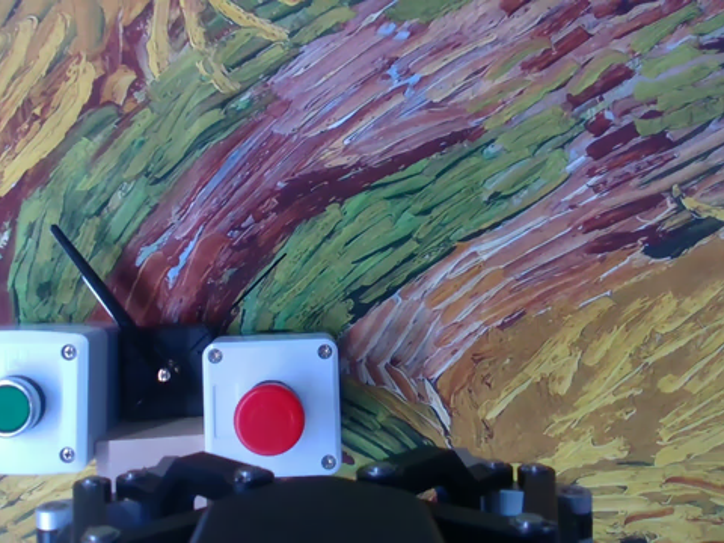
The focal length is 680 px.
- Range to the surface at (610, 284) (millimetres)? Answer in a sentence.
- The distance from the camera to the surface at (610, 284) is 438 mm.
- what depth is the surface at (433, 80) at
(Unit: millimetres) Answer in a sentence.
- In camera coordinates, the surface at (433, 80) has a depth of 429 mm.
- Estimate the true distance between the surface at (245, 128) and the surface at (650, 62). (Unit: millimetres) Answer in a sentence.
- The 3D distance between the surface at (245, 128) and the surface at (650, 62) comes to 258 mm.
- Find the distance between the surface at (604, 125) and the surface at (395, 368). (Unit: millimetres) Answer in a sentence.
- The surface at (395, 368) lies at a distance from the surface at (604, 125) of about 201 mm.
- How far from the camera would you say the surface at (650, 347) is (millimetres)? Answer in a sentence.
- From the lens, the surface at (650, 347) is about 440 mm away.
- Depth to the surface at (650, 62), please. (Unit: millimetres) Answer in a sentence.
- The picture puts the surface at (650, 62) at a depth of 439 mm.
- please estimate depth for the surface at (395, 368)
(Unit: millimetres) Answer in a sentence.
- The surface at (395, 368) has a depth from the camera of 429 mm.
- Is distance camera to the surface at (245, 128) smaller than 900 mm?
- Yes
